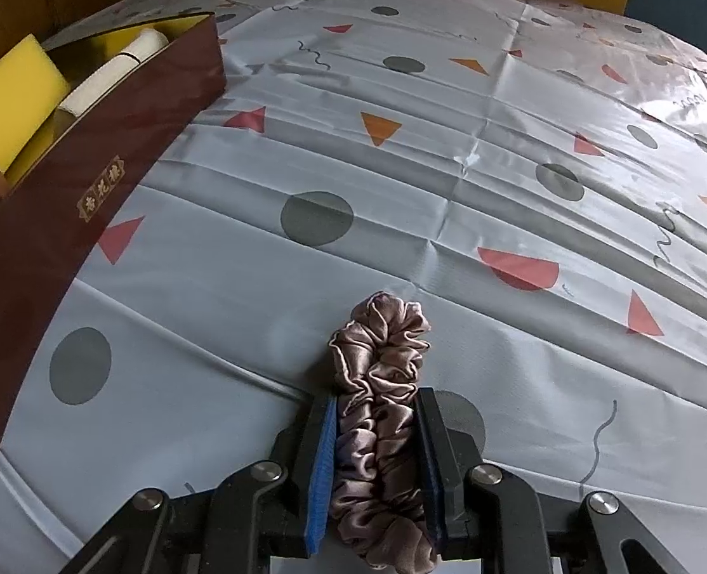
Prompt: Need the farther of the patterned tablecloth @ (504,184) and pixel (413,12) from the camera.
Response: Pixel (413,12).

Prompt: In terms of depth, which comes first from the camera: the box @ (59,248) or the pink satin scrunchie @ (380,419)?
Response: The pink satin scrunchie.

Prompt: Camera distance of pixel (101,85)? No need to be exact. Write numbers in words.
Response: Sixteen centimetres.

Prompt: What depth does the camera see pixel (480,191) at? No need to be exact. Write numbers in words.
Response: Eighteen centimetres.

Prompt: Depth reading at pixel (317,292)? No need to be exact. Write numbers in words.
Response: Fourteen centimetres.

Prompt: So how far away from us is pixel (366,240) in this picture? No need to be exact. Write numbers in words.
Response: Sixteen centimetres.

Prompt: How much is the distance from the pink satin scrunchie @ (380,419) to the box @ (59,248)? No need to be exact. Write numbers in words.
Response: Fourteen centimetres.

